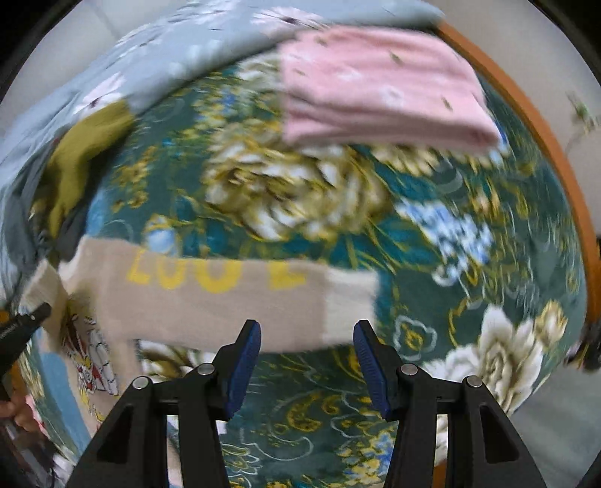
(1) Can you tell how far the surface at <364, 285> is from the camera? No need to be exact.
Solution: 9 inches
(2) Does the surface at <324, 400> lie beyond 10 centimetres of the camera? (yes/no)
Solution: yes
